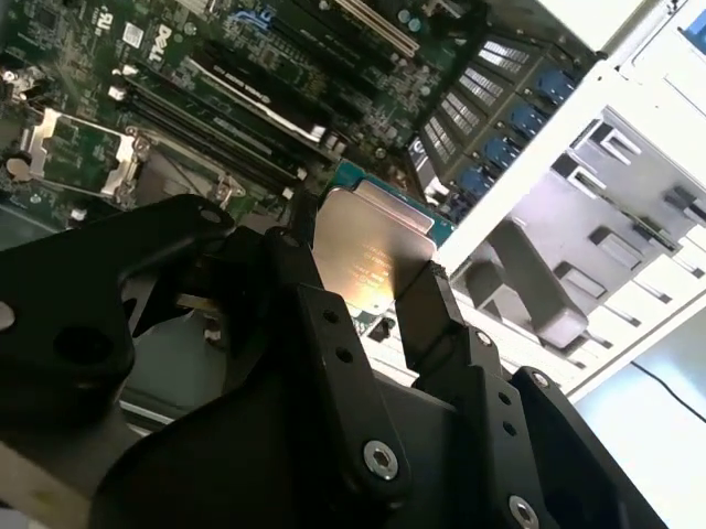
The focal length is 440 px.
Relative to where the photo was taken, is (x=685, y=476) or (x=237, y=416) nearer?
(x=237, y=416)

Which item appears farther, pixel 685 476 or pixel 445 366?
pixel 685 476

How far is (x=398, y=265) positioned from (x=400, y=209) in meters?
0.02

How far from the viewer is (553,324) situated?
0.30m

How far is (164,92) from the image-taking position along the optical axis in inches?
12.93

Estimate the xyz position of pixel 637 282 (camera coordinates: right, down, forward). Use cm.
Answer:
(30.2, 2.0, 45.8)

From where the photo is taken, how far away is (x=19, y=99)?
0.33m

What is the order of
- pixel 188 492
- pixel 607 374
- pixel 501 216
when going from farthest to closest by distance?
pixel 607 374
pixel 501 216
pixel 188 492

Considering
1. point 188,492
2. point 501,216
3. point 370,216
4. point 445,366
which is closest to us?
point 188,492

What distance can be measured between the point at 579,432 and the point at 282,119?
23.7 cm

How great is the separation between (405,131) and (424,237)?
228mm

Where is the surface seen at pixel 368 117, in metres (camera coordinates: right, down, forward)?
(0.013, -0.115, 0.341)

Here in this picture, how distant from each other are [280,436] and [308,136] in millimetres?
237

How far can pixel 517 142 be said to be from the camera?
0.730ft

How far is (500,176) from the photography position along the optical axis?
211 millimetres

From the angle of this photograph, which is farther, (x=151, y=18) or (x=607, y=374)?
(x=607, y=374)

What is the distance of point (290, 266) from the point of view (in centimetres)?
10.1

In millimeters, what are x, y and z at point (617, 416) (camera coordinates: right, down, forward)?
(362, 209, 591)

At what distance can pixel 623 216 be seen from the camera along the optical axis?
408 millimetres

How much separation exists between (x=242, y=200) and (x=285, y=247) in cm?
28.6

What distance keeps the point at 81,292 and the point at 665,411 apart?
730mm

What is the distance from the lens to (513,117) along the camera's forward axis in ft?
0.75

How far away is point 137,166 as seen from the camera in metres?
0.35
